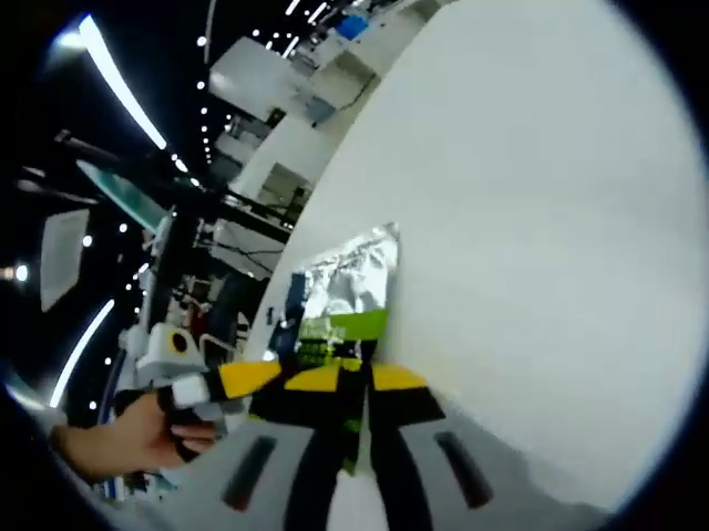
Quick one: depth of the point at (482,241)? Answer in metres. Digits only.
0.104
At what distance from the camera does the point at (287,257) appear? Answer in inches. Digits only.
11.0
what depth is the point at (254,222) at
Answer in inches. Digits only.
21.3
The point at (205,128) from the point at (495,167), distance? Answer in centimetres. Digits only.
536.1
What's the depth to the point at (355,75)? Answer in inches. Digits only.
99.8
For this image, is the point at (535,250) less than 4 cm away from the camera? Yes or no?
no
